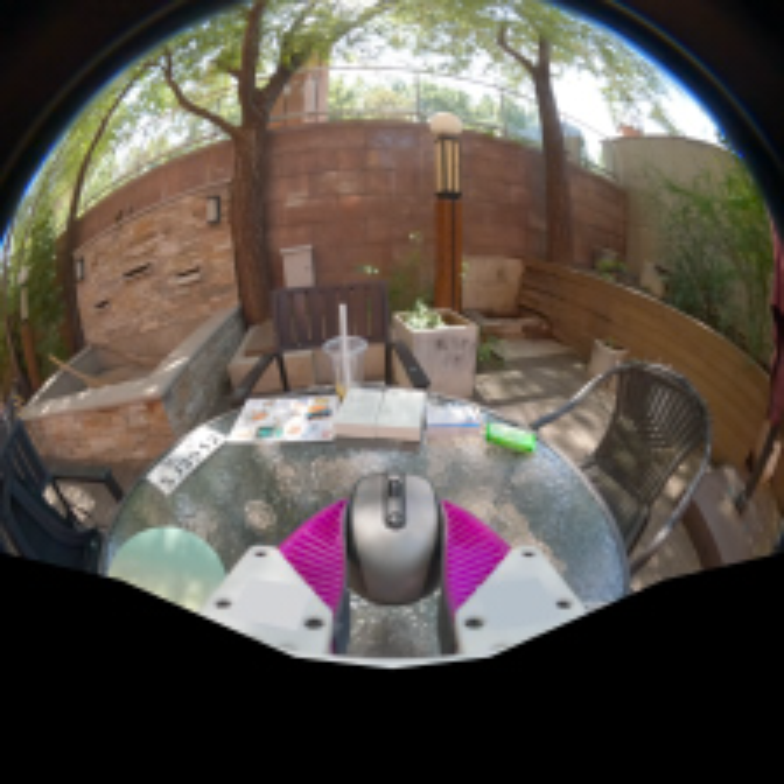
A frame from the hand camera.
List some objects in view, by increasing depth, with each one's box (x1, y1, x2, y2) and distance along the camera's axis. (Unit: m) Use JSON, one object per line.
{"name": "green plastic object", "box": [486, 424, 536, 452], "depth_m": 0.486}
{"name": "white paper strip", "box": [147, 427, 228, 494], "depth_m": 0.502}
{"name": "white book", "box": [332, 388, 385, 438], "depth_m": 0.535}
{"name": "white book", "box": [374, 388, 427, 441], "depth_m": 0.541}
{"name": "clear plastic cup", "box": [322, 336, 368, 399], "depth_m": 0.628}
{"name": "dark wooden chair", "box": [231, 284, 430, 406], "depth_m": 1.199}
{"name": "white square planter", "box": [392, 308, 480, 399], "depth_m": 1.844}
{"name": "white square planter", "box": [588, 340, 630, 378], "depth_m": 2.094}
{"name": "lamp post", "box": [430, 112, 462, 312], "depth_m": 2.158}

